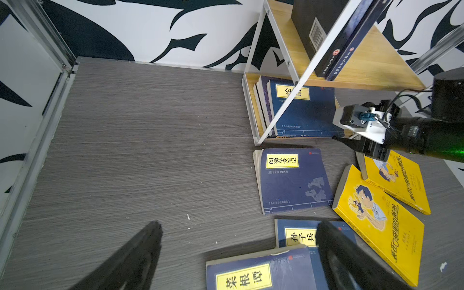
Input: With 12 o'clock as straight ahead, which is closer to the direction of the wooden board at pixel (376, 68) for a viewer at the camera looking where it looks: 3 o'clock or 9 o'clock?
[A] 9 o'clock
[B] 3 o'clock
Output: [B] 3 o'clock
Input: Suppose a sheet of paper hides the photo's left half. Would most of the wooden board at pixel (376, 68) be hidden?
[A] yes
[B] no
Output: [B] no
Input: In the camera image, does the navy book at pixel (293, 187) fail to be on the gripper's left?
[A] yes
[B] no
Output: [A] yes
